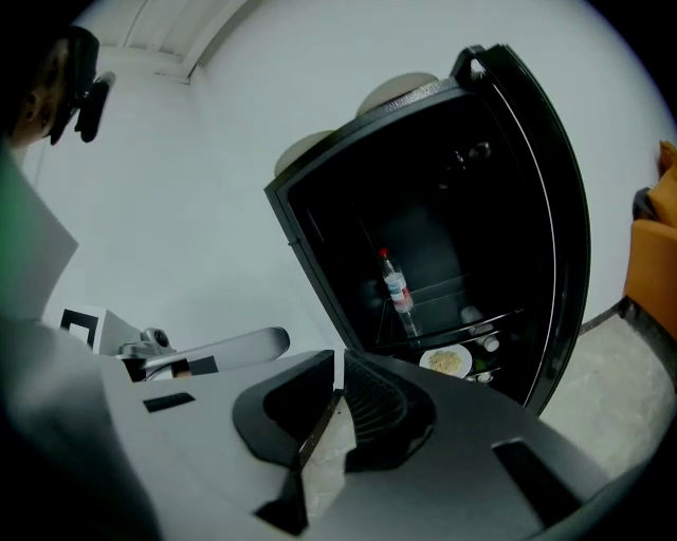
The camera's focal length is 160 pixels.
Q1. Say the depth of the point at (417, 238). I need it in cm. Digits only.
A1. 46.4

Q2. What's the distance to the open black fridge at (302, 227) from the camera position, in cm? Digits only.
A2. 24.9

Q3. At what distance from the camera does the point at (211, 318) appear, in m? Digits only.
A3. 0.525

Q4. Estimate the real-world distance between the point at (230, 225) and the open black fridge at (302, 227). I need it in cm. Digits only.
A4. 71.1

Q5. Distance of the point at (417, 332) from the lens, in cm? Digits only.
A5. 52.5

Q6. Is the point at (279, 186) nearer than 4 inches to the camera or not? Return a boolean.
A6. False

